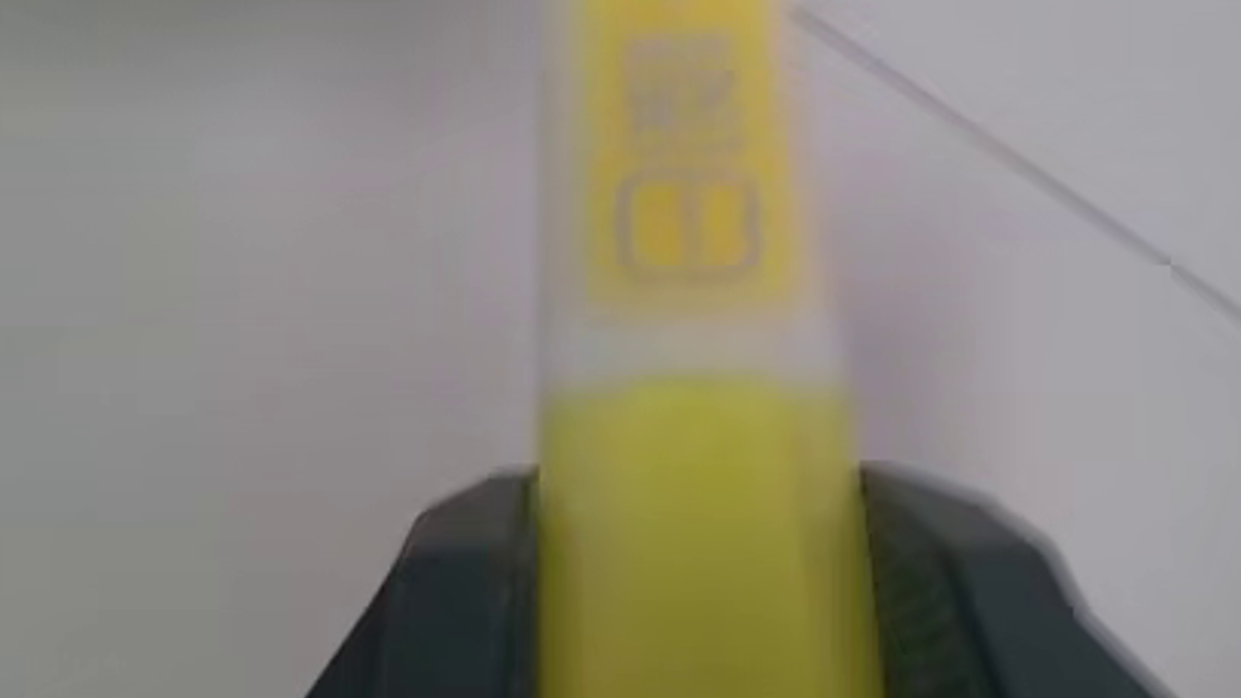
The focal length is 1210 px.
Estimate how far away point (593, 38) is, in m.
0.109
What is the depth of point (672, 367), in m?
0.093
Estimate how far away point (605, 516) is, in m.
0.087
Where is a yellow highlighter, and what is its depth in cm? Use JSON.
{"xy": [711, 687], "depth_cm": 8.1}
